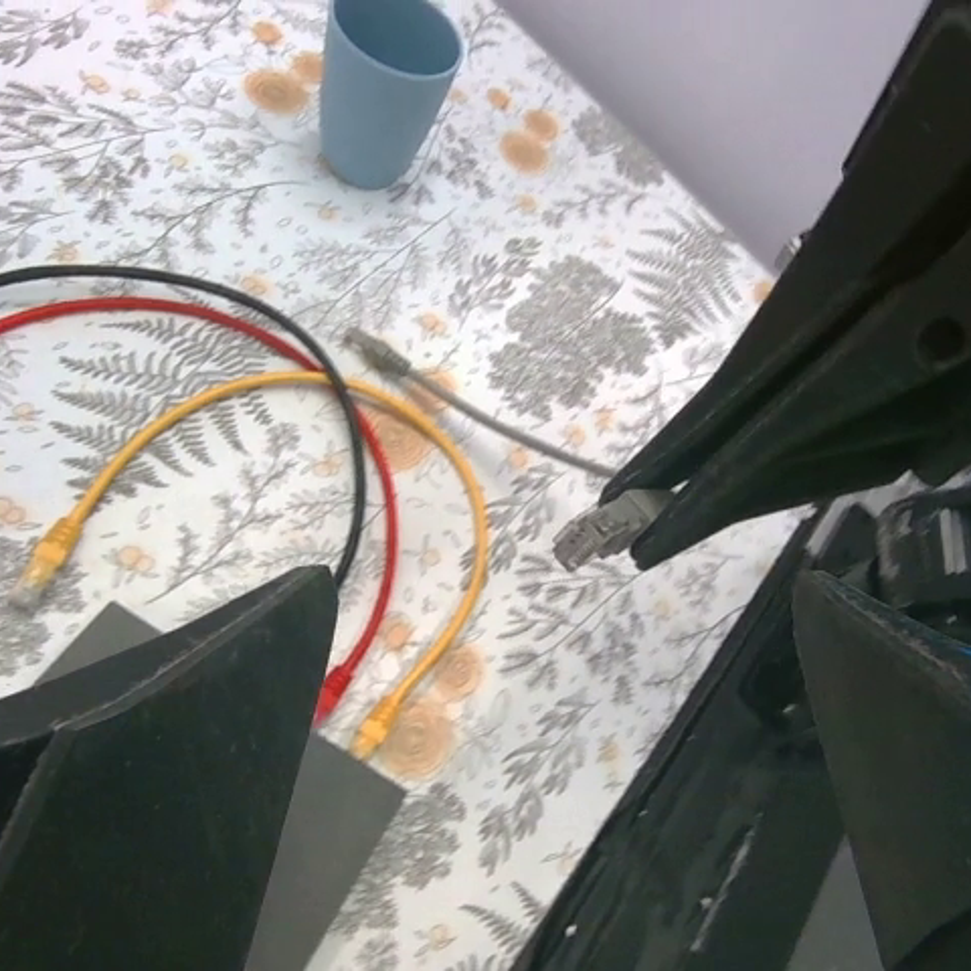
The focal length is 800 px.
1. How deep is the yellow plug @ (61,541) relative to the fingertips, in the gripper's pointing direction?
Looks like 13.1 centimetres.
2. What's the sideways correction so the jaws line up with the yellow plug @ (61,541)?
Should be 23.3 centimetres left.
